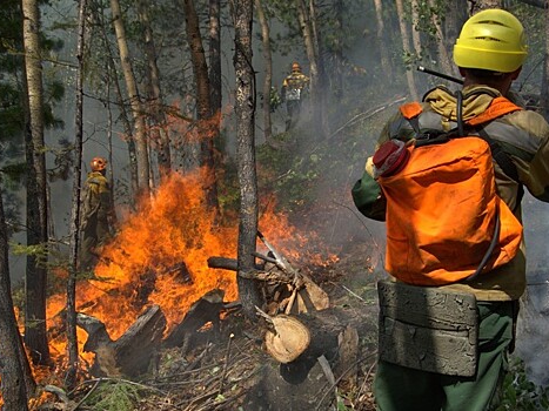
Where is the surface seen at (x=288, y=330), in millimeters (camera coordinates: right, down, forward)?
(142, 1240, 6064)

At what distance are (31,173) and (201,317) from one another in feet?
9.34

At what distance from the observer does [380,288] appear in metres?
2.75

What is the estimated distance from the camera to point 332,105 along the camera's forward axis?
25.1 meters

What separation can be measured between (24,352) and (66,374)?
628mm

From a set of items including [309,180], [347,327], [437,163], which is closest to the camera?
[437,163]

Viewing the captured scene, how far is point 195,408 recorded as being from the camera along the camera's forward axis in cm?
614

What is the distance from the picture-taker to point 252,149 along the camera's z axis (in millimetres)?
7368

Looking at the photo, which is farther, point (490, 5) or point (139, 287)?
point (139, 287)

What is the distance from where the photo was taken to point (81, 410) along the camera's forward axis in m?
6.45

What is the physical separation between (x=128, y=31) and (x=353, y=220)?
45.7ft

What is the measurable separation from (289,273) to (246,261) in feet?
2.41

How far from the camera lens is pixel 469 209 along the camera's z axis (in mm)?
2286

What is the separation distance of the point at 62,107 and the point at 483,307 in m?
38.1

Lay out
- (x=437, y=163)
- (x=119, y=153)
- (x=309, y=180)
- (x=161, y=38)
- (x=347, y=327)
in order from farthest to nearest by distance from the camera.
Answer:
(x=119, y=153), (x=161, y=38), (x=309, y=180), (x=347, y=327), (x=437, y=163)

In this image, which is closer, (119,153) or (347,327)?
(347,327)

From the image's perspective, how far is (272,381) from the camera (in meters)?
5.99

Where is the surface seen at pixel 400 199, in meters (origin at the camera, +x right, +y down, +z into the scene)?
(0.51, -0.03, 2.45)

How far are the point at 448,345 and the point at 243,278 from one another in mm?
5082

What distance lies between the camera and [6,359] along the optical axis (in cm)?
579

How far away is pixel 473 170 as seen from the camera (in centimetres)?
229

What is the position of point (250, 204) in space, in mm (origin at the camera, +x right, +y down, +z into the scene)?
(-281, -7, 7451)

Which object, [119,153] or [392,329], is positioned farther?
[119,153]
